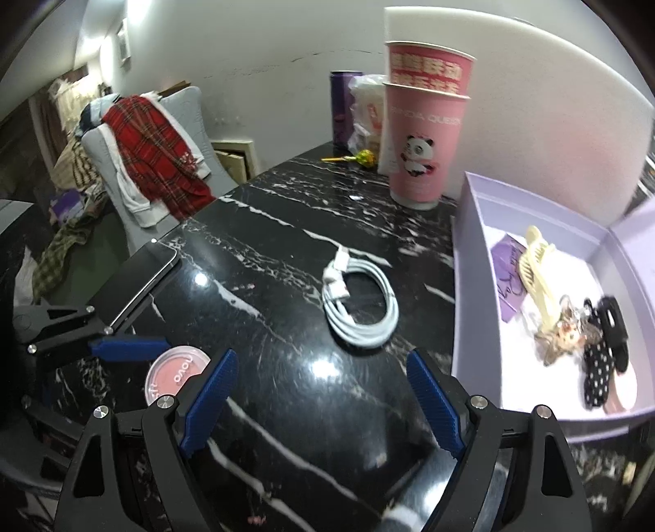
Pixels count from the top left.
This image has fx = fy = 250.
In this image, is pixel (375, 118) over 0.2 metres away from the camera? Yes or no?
Yes.
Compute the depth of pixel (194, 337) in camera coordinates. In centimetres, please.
Around 16.5 centimetres.
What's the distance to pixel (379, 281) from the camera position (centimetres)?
Around 18.3 centimetres.
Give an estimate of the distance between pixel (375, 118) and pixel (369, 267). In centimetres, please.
Around 24.6 centimetres.
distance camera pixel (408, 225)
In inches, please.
Around 9.4 inches.
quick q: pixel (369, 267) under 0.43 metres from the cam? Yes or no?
Yes.
